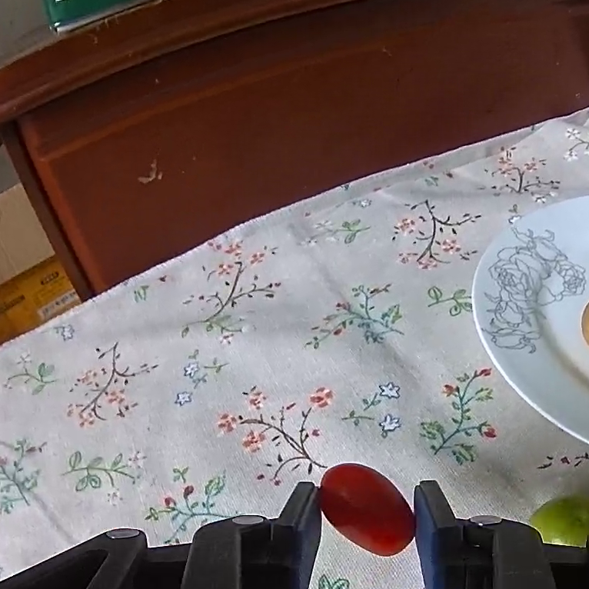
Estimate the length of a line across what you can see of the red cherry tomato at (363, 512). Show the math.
True size ≈ 2.0 cm
Edge pixels: (344, 537), (389, 480)
Apparent size = √((389 - 344)² + (537 - 480)²) = 73 px
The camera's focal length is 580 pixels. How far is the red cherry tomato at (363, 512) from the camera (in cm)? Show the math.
Depth = focal length × true size / apparent size = 580 × 2.0 / 73 = 15.9 cm
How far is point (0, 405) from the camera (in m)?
0.282
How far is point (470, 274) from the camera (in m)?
0.309
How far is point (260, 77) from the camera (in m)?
0.298
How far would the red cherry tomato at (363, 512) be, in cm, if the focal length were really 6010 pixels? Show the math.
Depth = focal length × true size / apparent size = 6010 × 2.0 / 73 = 164.7 cm
